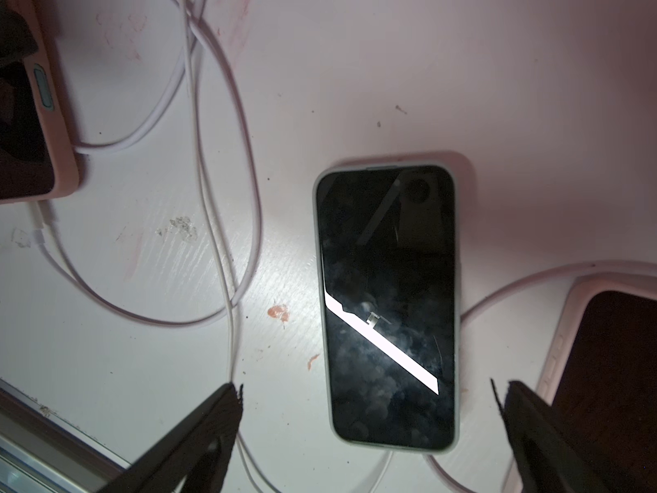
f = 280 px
The phone at (384, 209) is roughly 0.07 m across.
The object referred to as the phone at (384, 209) is roughly 0.15 m long.
The image puts the phone at (384, 209) at a depth of 0.14 m.
